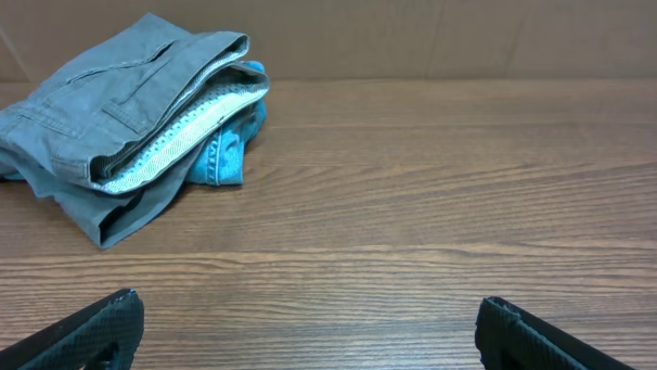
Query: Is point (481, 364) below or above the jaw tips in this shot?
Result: below
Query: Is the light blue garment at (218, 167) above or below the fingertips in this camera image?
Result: above
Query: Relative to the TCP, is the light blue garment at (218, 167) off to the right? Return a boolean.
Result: false
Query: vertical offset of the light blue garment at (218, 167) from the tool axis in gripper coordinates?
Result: down 70 mm
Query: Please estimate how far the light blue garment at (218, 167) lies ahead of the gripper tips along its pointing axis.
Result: ~262 mm
